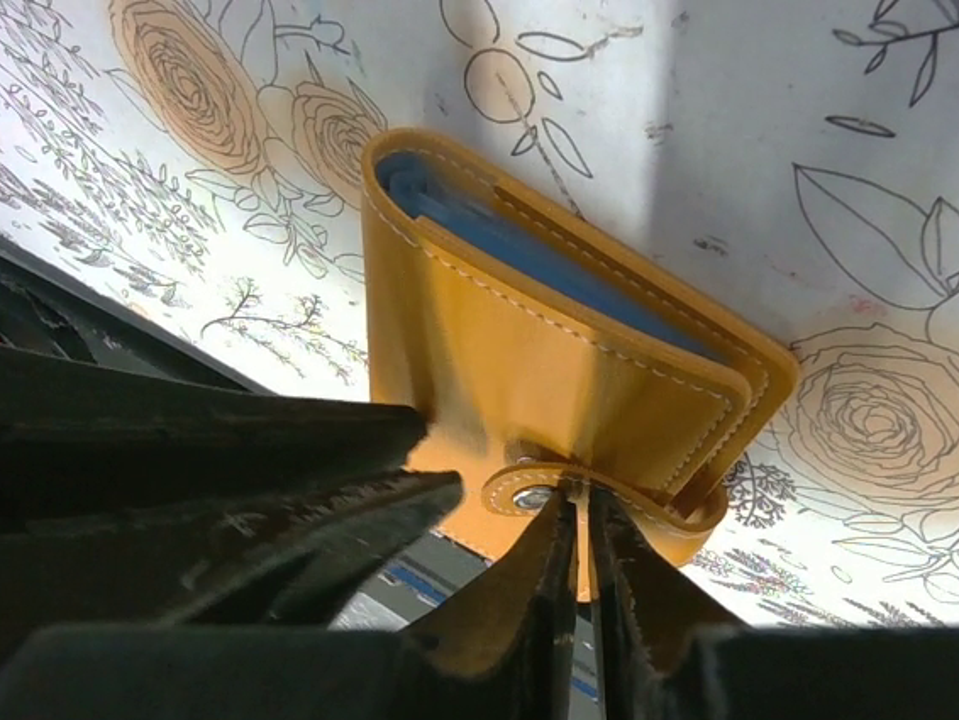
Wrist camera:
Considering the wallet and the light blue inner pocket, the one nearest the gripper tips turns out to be the wallet.
